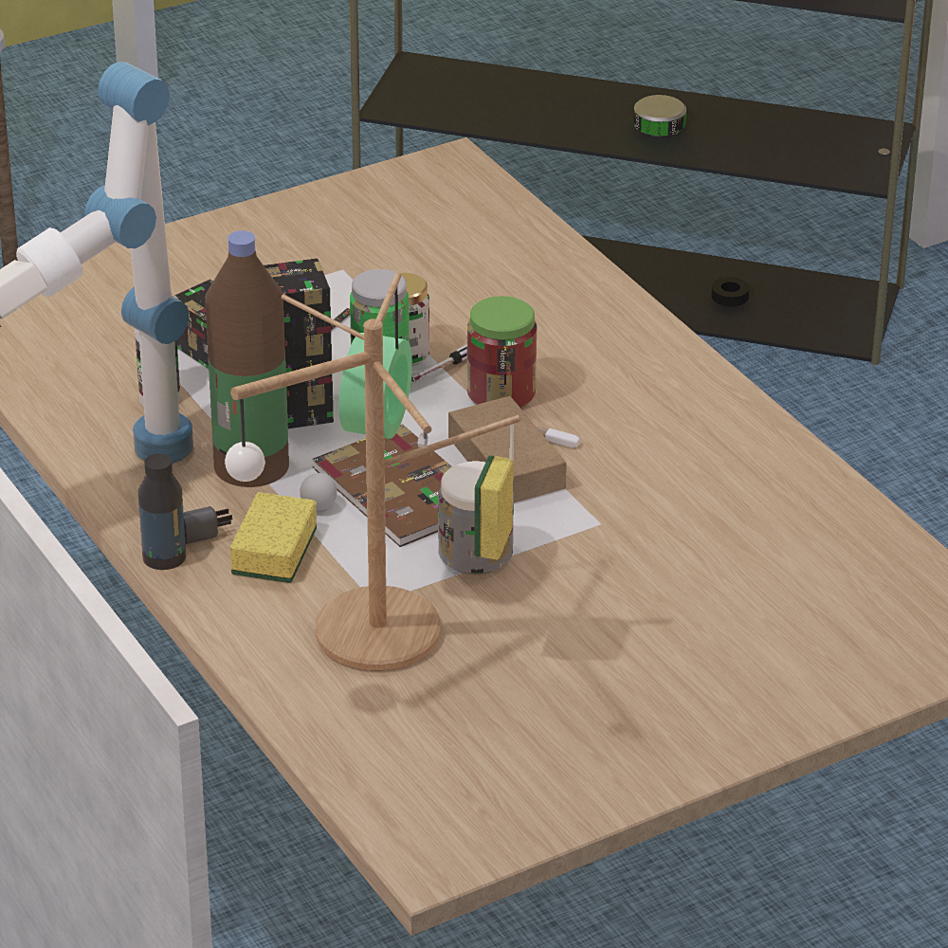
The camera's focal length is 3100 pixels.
> The ball at <245, 462> or the jar at <501, 351>: which one is farther away from the camera?
A) the jar
B) the ball
A
> depth check: the spot at <237, 556> vs the spot at <674, 114>, which is farther
A) the spot at <237, 556>
B) the spot at <674, 114>
B
> I need the actual distance from the jar at <501, 351> to the box at <529, 446>, not the on-screen one.
A) 0.49 m
B) 0.26 m
C) 0.92 m
D) 0.14 m
D
> How far does the camera sit from the spot at <136, 424>?
A) 1.76 m
B) 7.50 m
C) 0.85 m
D) 3.63 m
D
> what is distance of the box at <529, 446> to the camera
A) 2.05 m
B) 3.59 m
C) 1.17 m
B
